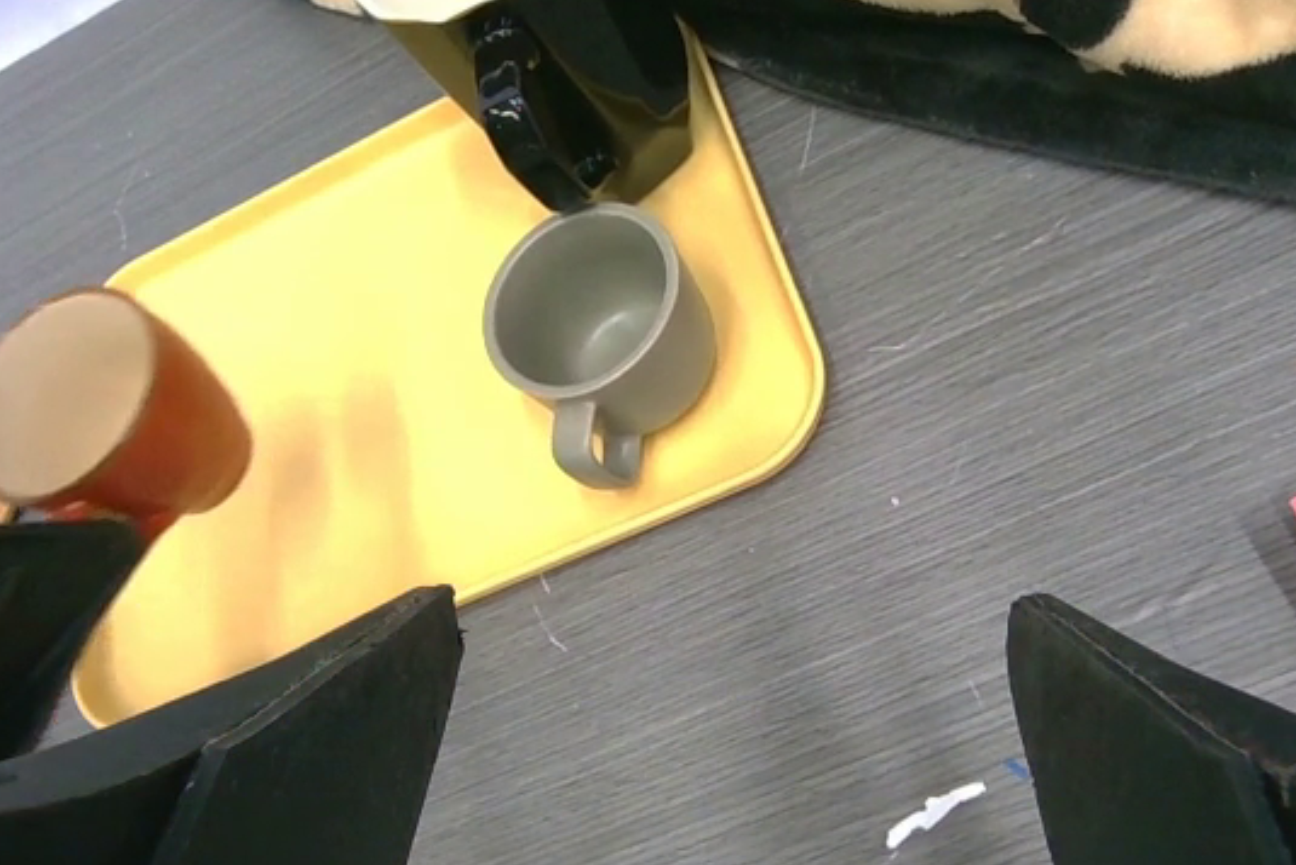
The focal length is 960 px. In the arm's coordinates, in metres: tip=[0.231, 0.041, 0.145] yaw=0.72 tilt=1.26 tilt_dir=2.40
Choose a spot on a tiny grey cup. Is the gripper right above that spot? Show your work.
Tiny grey cup: pixel (597, 323)
Where the gripper would land: (888, 727)
Error right in the image: about -0.091 m
Error up in the image: about 0.140 m
Image right, in the arm's axes = (cos(yaw), sin(yaw)) = (cos(0.72), sin(0.72)) = (0.752, 0.659)
Image up, in the arm's axes = (-sin(yaw), cos(yaw)) = (-0.659, 0.752)
Move = error right * image right + error up * image up = -0.091 * (0.752, 0.659) + 0.140 * (-0.659, 0.752) = (-0.161, 0.045) m
Target = tip + move = (0.231, 0.041) + (-0.161, 0.045) = (0.070, 0.086) m
Length of the move = sqrt((-0.161)^2 + 0.045^2) = 0.167 m
Lined up (within 0.02 m)? 0.167 >= 0.02, so no
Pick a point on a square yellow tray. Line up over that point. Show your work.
Square yellow tray: pixel (333, 294)
Where the gripper would land: (888, 727)
Error right in the image: about -0.221 m
Error up in the image: about 0.185 m
Image right, in the arm's axes = (cos(yaw), sin(yaw)) = (cos(0.72), sin(0.72)) = (0.752, 0.659)
Image up, in the arm's axes = (-sin(yaw), cos(yaw)) = (-0.659, 0.752)
Move = error right * image right + error up * image up = -0.221 * (0.752, 0.659) + 0.185 * (-0.659, 0.752) = (-0.288, -0.007) m
Target = tip + move = (0.231, 0.041) + (-0.288, -0.007) = (-0.057, 0.034) m
Length of the move = sqrt((-0.288)^2 + (-0.007)^2) = 0.288 m
Lined up already (within 0.02 m)? 0.288 >= 0.02, so no
